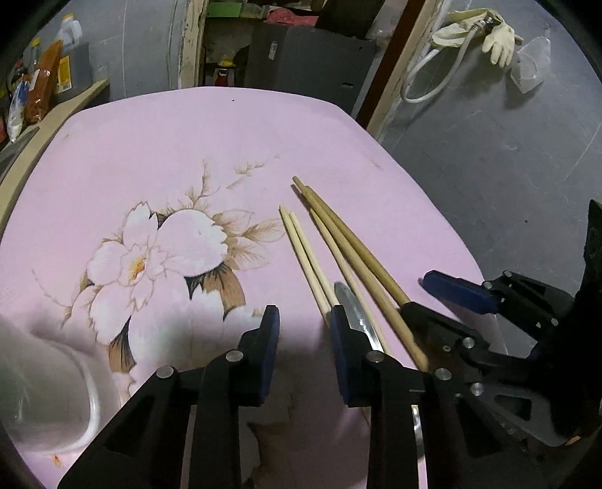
Input: How far does the camera sit from the spot at pixel (371, 184)?
Output: 21.0 cm.
Input: What is the distance between the camera and the spot at pixel (282, 305)?
Output: 12.8 cm.
Input: Who's closer to the camera, the spot at pixel (157, 86) or the spot at pixel (189, 169)?
Output: The spot at pixel (189, 169).
Input: I want to know how far the spot at pixel (364, 277) is from the camera.
Output: 14.6 cm.
Input: Please report the distance between the lens and the spot at pixel (355, 84).
Output: 93.2 cm.
